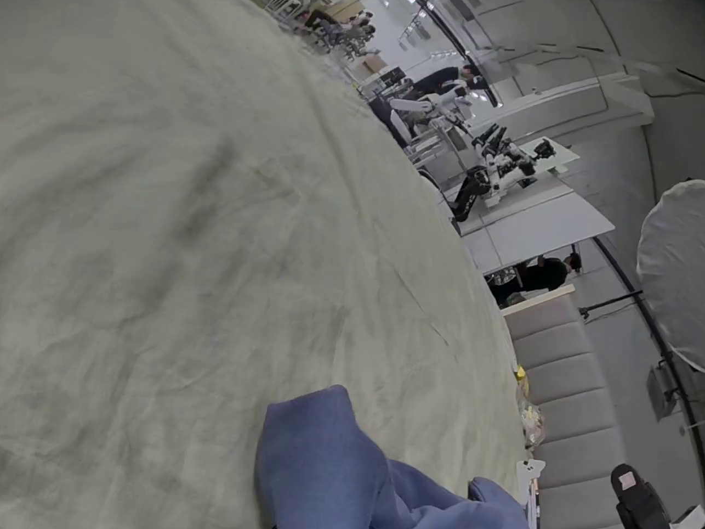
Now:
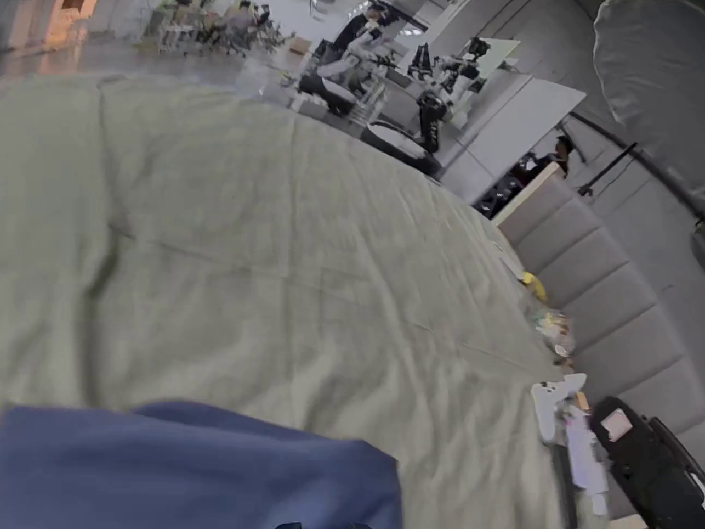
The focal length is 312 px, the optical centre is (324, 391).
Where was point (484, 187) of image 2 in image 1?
[489, 268]
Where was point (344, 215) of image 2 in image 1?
[452, 291]
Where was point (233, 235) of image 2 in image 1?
[421, 288]
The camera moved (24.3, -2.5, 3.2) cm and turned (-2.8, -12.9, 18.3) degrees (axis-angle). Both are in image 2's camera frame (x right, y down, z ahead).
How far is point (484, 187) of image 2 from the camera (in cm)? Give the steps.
Same point in image 1: (489, 268)
Lens distortion: too large to triangulate
Depth by eye ≈ 213.1 cm
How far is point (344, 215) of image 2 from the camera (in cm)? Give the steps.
Same point in image 1: (452, 291)
Lens distortion: too large to triangulate
Depth by eye ≈ 42.7 cm
